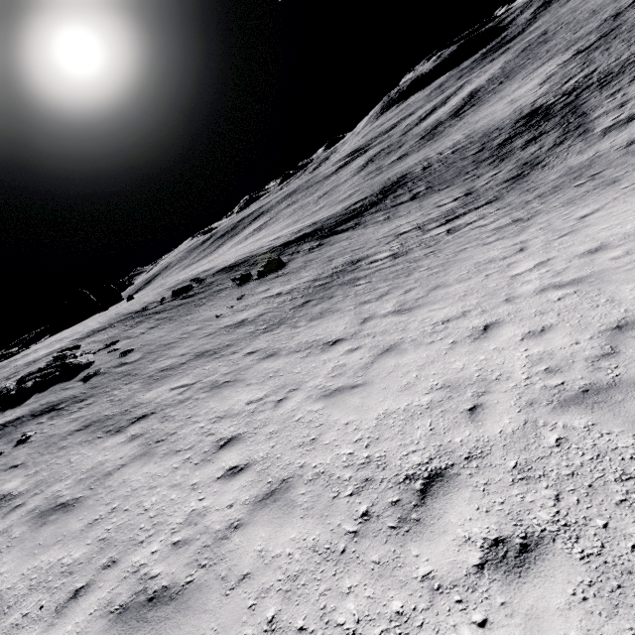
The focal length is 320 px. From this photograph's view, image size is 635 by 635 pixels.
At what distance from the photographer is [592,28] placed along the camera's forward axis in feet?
138

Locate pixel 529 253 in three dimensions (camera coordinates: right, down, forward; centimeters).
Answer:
(670, -202, 1004)

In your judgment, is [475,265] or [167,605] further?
[475,265]

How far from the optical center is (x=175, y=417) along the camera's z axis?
327 inches

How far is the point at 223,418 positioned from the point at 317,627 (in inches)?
200

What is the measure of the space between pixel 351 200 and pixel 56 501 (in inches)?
1526

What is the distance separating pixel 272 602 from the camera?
3.19 meters

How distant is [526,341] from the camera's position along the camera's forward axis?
5730mm

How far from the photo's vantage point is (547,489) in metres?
3.18

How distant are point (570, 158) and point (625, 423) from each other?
21291 millimetres

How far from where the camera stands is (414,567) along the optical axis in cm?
302

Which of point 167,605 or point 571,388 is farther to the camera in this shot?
point 571,388

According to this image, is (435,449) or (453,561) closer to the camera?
(453,561)

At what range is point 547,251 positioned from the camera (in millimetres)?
9508

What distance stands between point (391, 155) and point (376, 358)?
58306mm

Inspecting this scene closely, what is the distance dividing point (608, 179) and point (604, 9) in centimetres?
5811

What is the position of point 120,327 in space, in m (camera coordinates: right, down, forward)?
(-14.12, 0.75, 22.77)

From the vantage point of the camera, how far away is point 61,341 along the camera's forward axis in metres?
26.9

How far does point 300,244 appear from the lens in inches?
1191

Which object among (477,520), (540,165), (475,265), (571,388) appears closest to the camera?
(477,520)

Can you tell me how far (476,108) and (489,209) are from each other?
4180 cm

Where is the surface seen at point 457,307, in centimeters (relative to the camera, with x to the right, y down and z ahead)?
(374, -28, 846)

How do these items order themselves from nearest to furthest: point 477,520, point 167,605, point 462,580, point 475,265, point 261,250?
point 462,580
point 477,520
point 167,605
point 475,265
point 261,250
